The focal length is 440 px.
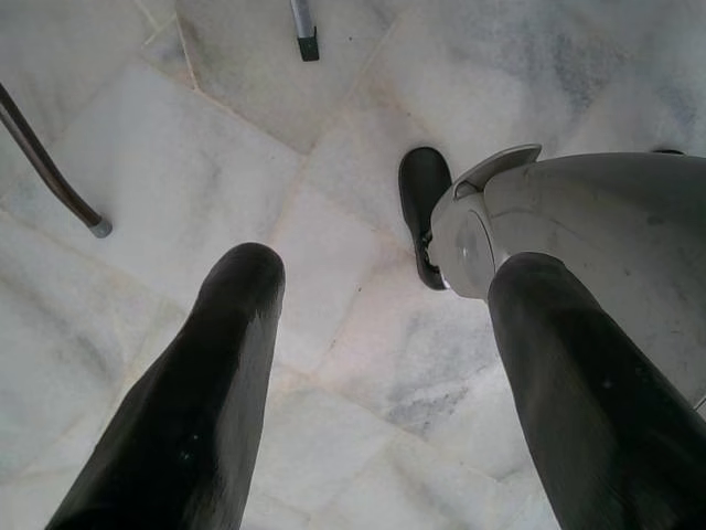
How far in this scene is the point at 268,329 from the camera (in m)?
0.09

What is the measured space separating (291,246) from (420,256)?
0.577ft

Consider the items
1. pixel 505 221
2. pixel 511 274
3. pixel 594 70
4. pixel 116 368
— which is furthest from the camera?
pixel 116 368

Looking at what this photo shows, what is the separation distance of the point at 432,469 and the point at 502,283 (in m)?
0.68

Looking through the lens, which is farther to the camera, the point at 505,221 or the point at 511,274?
the point at 505,221

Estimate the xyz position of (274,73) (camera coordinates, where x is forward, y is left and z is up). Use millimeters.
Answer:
(561, 101, 244)

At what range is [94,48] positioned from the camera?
1.846 feet

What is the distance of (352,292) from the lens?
621 millimetres

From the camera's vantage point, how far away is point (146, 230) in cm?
61.4

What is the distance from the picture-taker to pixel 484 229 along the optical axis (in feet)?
0.86

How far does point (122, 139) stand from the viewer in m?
0.59

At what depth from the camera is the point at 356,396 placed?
2.174 ft

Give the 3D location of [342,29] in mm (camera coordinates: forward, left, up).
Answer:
(546, 13, 292)

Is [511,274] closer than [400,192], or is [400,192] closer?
[511,274]

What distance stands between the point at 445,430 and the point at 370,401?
125 millimetres

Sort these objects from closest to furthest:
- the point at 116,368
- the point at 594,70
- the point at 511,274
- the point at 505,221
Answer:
the point at 511,274, the point at 505,221, the point at 594,70, the point at 116,368

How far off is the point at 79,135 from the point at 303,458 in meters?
0.57

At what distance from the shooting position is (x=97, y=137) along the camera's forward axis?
58.8 cm

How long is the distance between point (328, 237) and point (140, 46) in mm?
340

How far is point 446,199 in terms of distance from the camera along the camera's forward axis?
315 mm

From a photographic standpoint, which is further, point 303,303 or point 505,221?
point 303,303

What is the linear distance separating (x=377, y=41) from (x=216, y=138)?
240 millimetres

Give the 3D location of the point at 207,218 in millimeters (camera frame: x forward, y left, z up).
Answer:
(608, 199, 66)
